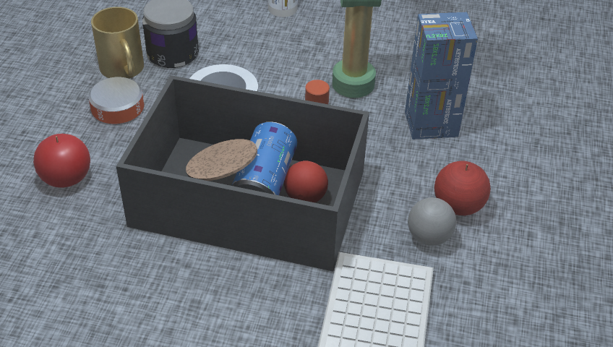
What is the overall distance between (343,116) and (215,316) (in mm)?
338

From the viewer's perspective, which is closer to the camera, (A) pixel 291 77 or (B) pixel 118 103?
(B) pixel 118 103

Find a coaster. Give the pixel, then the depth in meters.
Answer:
[222, 160], 1.204 meters

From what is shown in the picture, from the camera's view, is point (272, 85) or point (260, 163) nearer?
point (260, 163)

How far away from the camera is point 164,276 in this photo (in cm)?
117.0

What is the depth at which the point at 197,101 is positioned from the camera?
129.7 centimetres

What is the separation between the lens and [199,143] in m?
1.353

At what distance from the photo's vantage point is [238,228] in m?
1.171

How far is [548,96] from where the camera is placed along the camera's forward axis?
57.43 inches

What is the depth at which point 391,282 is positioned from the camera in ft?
3.774

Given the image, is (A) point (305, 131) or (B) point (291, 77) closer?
(A) point (305, 131)

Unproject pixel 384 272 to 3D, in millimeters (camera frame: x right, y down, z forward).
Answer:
(104, 133, 1165)

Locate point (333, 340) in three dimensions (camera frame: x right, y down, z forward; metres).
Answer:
(0.034, 0.208, 1.083)

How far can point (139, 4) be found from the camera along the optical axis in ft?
5.321

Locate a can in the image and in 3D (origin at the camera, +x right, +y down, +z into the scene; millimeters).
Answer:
(116, 100), at (-299, -115, 1371)

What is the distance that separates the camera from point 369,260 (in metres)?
1.176

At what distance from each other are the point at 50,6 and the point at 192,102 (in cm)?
48.1

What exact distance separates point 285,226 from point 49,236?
339 millimetres

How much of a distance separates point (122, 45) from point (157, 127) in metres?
0.219
